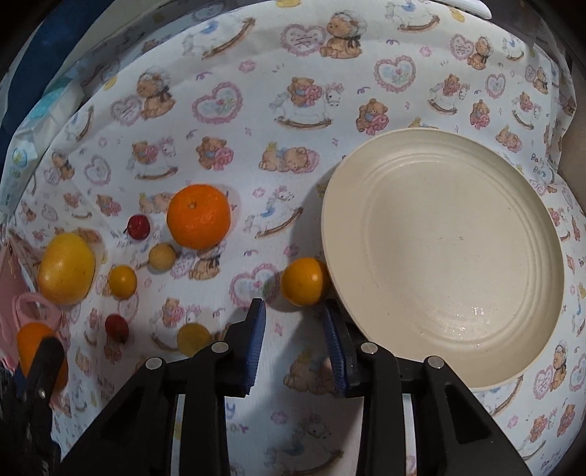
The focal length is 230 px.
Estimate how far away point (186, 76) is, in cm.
10.3
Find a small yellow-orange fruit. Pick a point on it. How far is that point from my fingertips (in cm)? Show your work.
Where the fingertips would meet: at (295, 309), depth ≈ 12.9 cm
Small yellow-orange fruit: at (304, 281), depth ≈ 11.5 cm
Forward = object depth − fingertip depth = 11.5 − 12.9 = -1.4 cm
Right of the fingertips ≈ 0.5 cm
Down from the fingertips ≈ -1.9 cm
Distance = √(forward² + right² + down²) = √((-1.4)² + 0.5² + (-1.9)²) = 2.4 cm
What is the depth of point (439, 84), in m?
0.120
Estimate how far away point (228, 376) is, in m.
0.065
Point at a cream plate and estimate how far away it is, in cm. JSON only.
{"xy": [443, 253], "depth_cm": 12.3}
